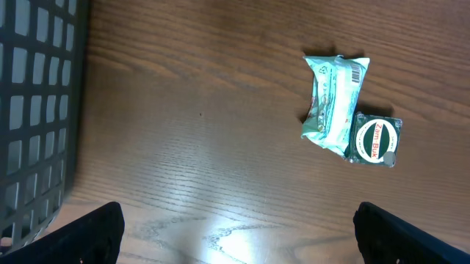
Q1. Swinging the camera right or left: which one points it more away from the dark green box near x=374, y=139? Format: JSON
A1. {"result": "left"}

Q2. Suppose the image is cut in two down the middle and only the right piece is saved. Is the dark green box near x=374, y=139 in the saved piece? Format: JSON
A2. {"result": "yes"}

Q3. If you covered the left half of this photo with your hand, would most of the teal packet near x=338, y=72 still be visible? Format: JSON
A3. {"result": "yes"}

